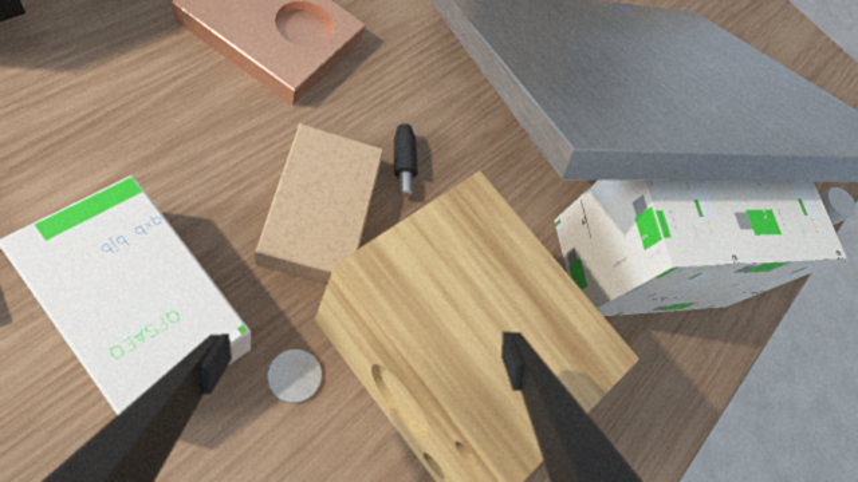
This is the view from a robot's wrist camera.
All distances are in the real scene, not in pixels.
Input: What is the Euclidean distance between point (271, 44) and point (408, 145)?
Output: About 8 cm.
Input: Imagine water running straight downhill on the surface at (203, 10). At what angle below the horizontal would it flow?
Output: About 0°.
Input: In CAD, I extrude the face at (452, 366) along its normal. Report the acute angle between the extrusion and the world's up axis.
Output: About 0°.
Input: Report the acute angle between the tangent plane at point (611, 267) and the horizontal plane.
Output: About 90°.
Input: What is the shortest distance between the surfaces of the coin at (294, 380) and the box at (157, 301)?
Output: About 1 cm.
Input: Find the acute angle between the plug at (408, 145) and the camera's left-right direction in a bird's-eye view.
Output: About 87°.
